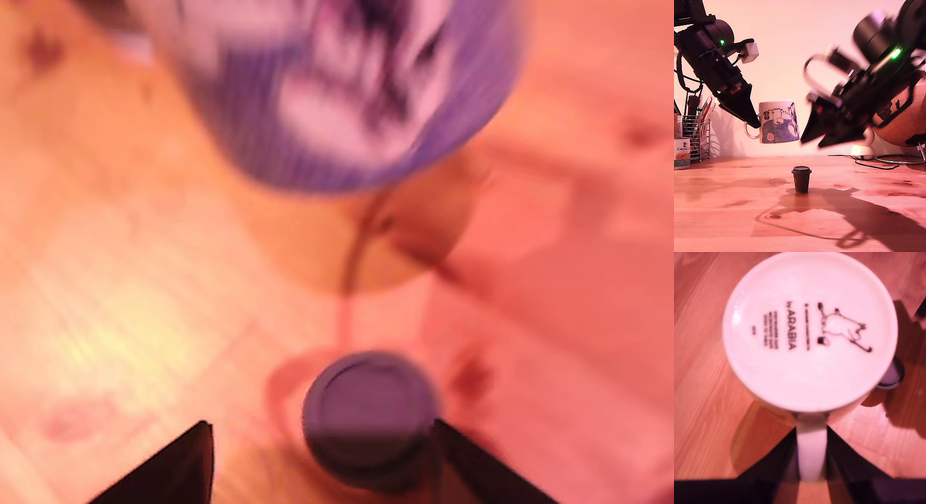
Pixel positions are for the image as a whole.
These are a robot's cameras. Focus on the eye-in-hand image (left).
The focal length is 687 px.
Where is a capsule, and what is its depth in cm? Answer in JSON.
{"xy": [370, 412], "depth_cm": 18.0}
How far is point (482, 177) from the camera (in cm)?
26.0
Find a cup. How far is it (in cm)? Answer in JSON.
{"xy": [316, 53], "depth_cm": 12.4}
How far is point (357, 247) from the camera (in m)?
0.257
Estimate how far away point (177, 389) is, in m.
0.242
